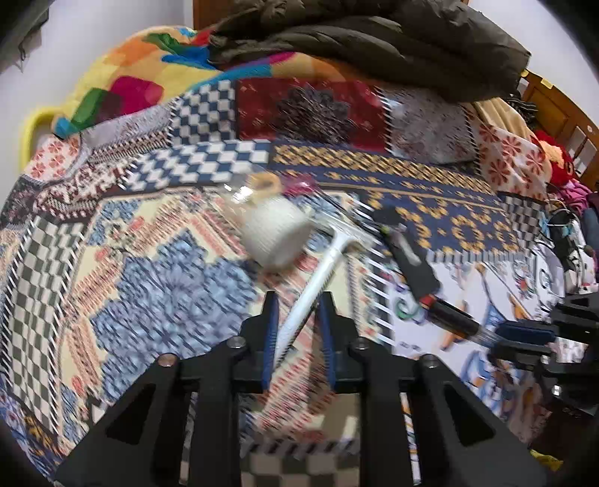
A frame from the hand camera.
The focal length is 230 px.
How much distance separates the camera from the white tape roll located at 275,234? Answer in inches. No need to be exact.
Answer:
4 in
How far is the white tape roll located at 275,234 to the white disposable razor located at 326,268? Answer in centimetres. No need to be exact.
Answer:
4 cm
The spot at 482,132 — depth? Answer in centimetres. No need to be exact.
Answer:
24 cm
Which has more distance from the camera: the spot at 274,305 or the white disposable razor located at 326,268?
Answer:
the white disposable razor located at 326,268
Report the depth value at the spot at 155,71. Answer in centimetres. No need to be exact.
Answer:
28 cm
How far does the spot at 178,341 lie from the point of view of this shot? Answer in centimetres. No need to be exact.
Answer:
11 cm
